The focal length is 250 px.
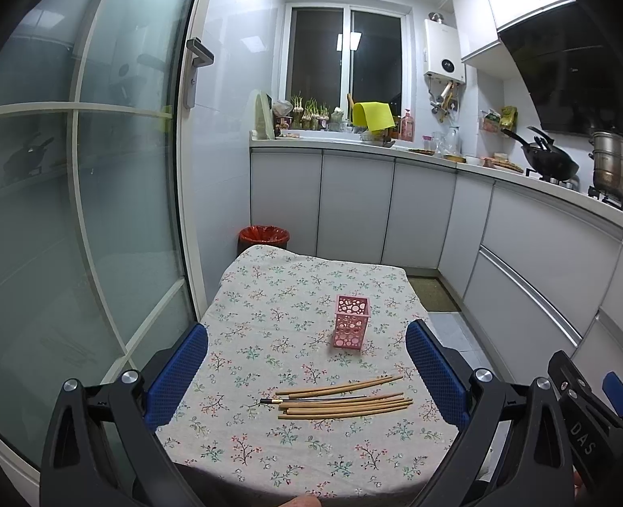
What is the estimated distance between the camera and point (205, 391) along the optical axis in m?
0.385

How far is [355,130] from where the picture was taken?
1712 mm

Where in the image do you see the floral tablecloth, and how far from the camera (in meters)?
[271, 304], 0.673 meters

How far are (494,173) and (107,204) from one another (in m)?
1.286

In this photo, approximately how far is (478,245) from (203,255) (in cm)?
123.0

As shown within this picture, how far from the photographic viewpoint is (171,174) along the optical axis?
428 millimetres

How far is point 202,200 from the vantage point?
2.647ft

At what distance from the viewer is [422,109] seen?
5.078 feet

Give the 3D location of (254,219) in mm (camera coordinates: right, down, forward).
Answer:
(-335, -200, 1417)

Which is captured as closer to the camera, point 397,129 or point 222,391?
point 222,391

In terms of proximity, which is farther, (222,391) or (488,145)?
(488,145)

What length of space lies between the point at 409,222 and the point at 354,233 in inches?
13.23

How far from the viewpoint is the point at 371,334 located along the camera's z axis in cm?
57.8

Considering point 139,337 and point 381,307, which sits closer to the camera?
point 139,337

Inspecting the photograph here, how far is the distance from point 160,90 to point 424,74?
6.193 feet

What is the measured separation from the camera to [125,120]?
0.259m

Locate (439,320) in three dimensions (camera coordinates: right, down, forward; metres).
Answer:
(0.649, 0.340, 1.104)

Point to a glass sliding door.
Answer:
(91, 231)

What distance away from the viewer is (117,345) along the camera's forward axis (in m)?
0.268

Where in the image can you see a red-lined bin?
[264,237]

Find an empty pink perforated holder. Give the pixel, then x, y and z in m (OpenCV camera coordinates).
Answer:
(350, 321), at (0.083, 0.143, 0.505)
